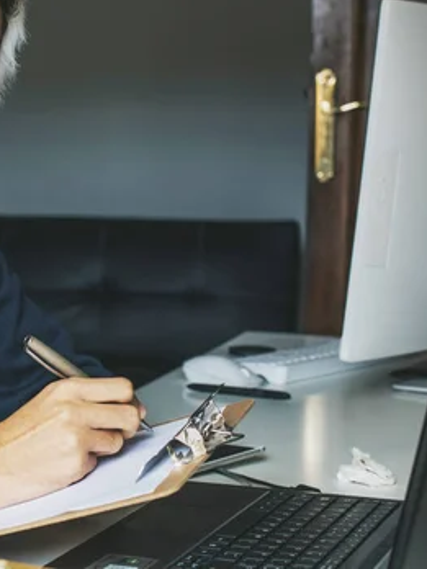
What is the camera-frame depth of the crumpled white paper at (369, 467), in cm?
132.5
